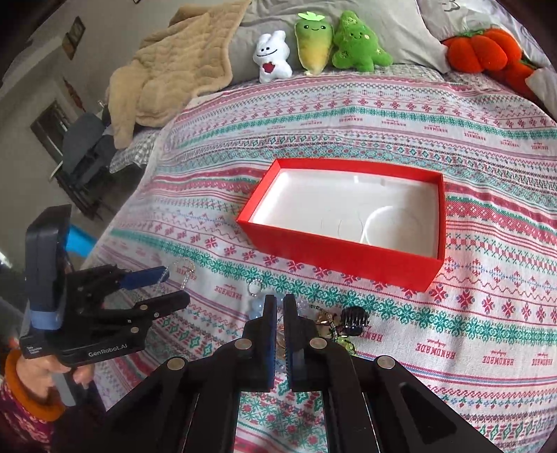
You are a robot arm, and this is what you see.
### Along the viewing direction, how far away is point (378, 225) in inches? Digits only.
6.7

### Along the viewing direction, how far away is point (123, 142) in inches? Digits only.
34.2

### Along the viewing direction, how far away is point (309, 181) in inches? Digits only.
8.7

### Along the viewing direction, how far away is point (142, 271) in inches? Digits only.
7.7

